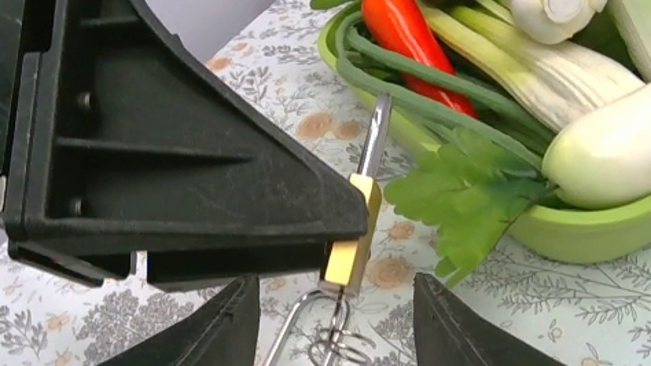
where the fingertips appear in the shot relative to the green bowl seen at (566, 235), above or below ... below
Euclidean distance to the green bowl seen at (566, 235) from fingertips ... 8.0 inches
